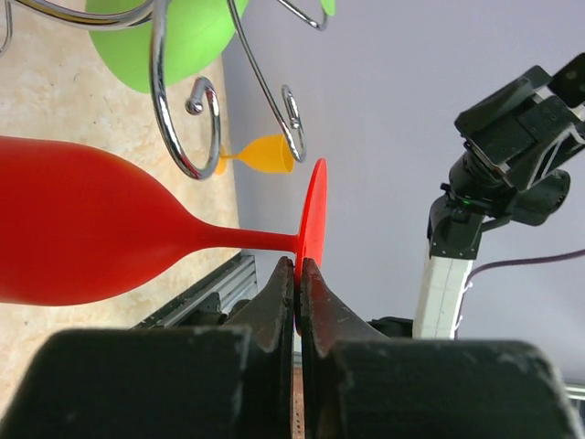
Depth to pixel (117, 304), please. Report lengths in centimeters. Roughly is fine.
~52 cm
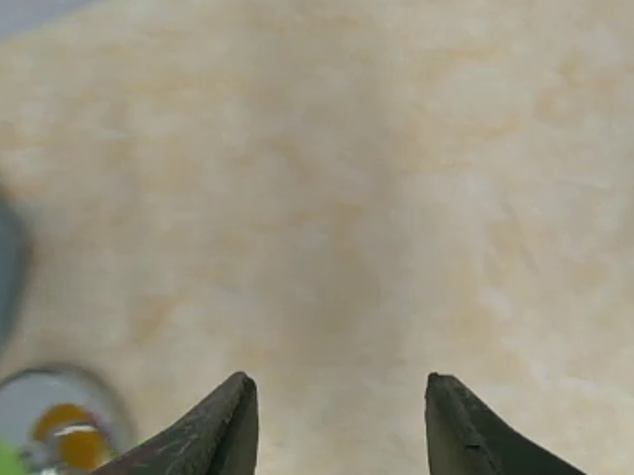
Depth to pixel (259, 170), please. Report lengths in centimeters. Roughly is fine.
~48 cm
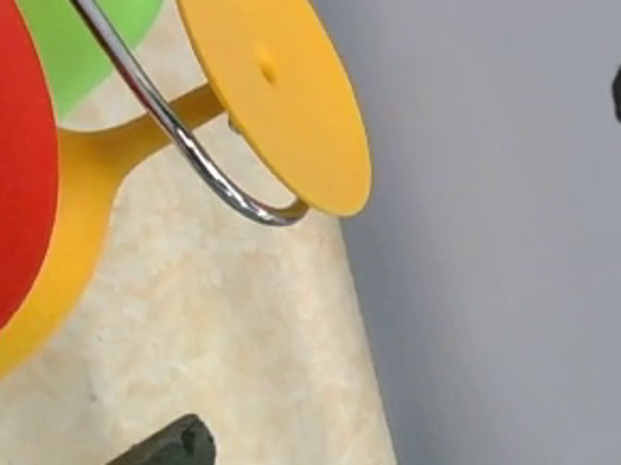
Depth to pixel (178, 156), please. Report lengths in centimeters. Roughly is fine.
~68 cm
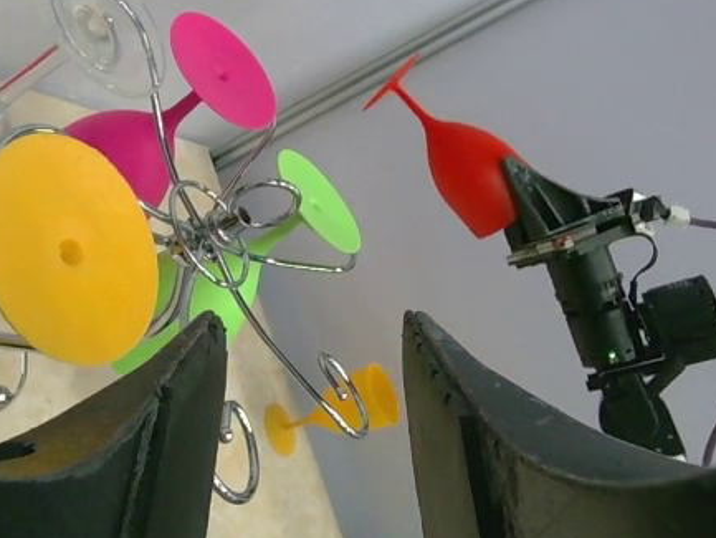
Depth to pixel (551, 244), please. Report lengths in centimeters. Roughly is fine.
~56 cm
